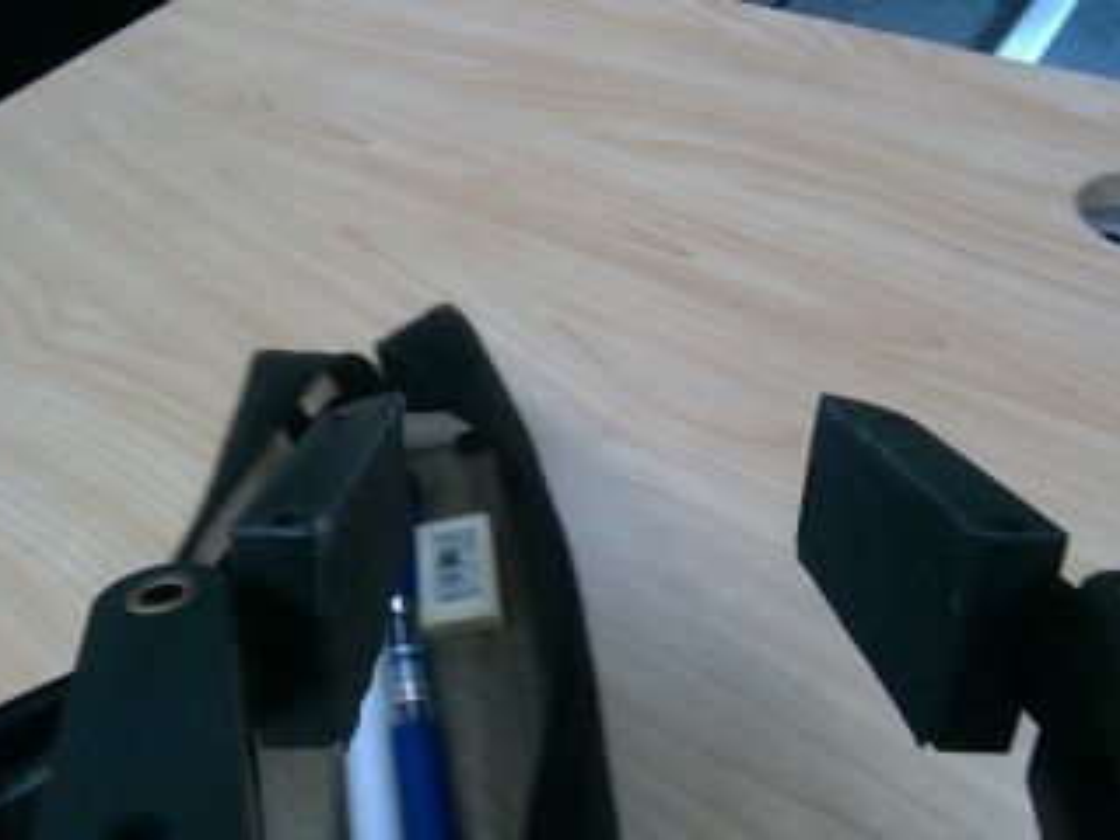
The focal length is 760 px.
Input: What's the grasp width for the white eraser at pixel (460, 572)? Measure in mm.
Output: 22 millimeters.
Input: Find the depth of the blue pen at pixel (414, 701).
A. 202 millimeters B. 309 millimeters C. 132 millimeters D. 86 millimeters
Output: A. 202 millimeters
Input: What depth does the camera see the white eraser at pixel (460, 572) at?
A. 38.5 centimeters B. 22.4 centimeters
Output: B. 22.4 centimeters
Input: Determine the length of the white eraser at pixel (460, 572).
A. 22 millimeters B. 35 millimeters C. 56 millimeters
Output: B. 35 millimeters
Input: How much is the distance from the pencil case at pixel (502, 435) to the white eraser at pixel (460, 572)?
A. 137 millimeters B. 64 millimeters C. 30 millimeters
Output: B. 64 millimeters
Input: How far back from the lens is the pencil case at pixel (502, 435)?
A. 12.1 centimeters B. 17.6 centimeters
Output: B. 17.6 centimeters
